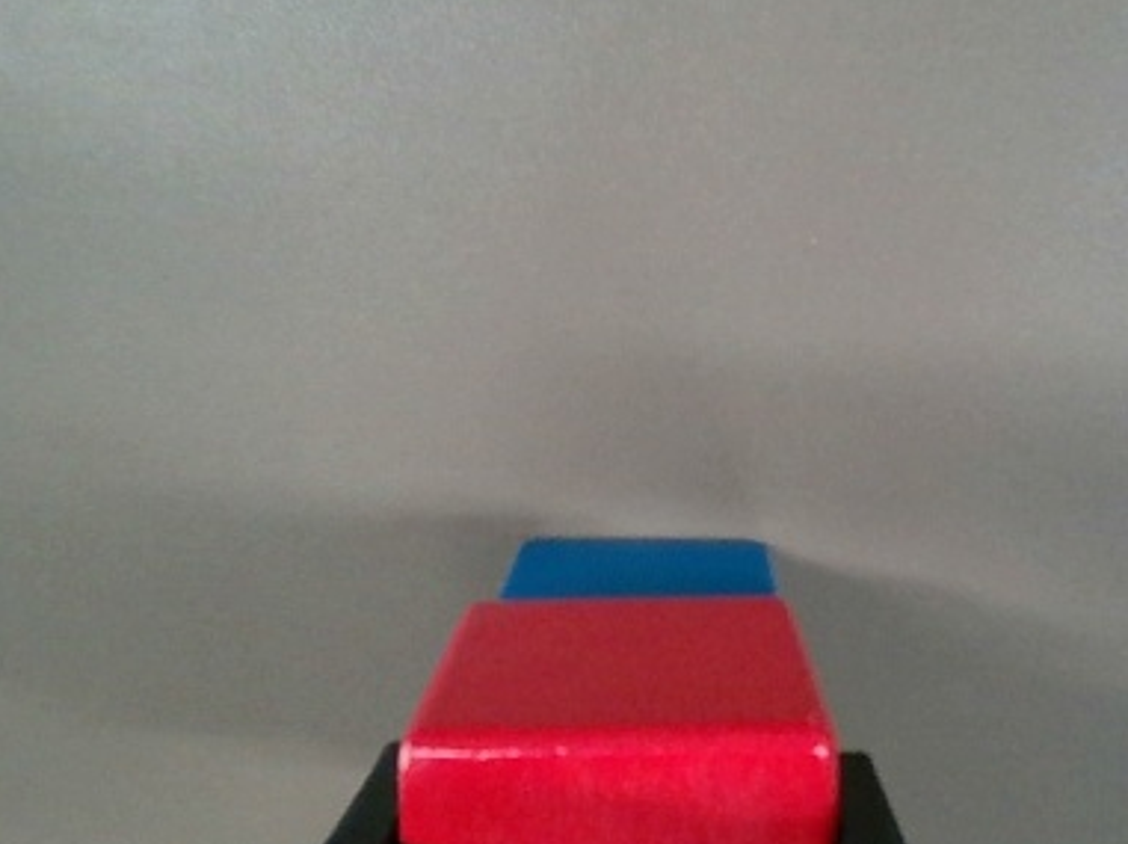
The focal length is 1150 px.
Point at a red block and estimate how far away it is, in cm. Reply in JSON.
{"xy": [620, 821], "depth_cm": 13.2}
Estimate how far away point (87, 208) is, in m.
0.212
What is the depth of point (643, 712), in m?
0.137
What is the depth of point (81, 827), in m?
0.235
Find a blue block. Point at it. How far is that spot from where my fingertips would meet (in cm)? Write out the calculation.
Where the fingertips would meet: pixel (639, 812), depth ≈ 16.4 cm
Blue block: pixel (638, 567), depth ≈ 21.4 cm
Ahead = object depth − fingertip depth = 21.4 − 16.4 = 5.0 cm
Right of the fingertips ≈ -0.4 cm
Down from the fingertips ≈ -2.8 cm
Distance = √(ahead² + right² + down²) = √(5.0² + (-0.4)² + (-2.8)²) = 5.7 cm
